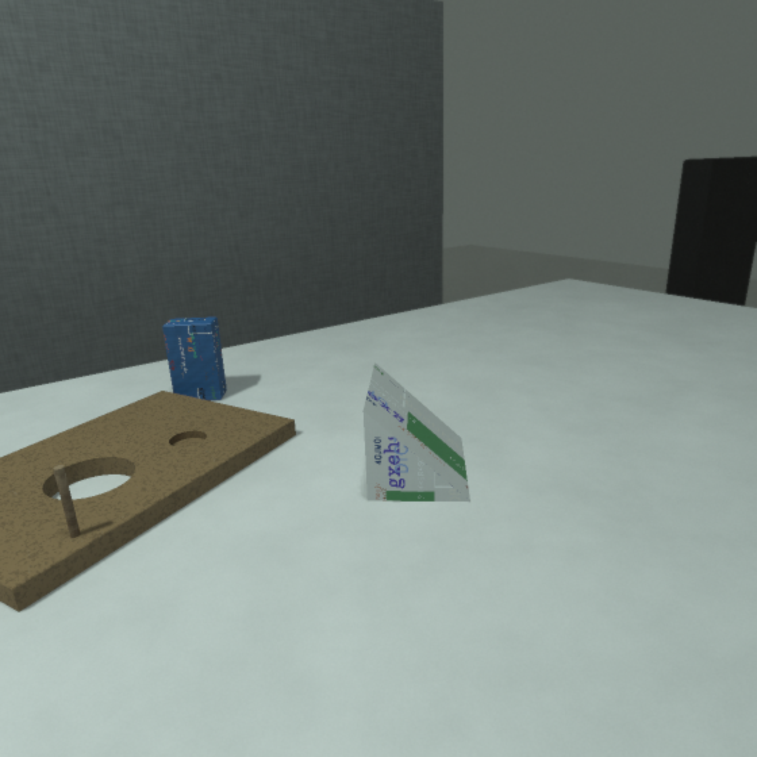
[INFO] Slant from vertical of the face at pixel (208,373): 0 degrees
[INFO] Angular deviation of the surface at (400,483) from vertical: 0 degrees
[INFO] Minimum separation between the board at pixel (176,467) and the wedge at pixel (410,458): 55mm
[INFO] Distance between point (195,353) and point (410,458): 216mm
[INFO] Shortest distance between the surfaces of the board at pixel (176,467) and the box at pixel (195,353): 6mm
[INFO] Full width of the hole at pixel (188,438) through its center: 23mm
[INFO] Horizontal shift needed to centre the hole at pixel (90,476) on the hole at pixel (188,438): 60mm
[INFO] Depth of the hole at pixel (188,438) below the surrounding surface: 5mm
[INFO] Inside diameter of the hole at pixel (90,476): 47mm
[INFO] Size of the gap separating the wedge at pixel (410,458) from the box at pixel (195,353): 142mm
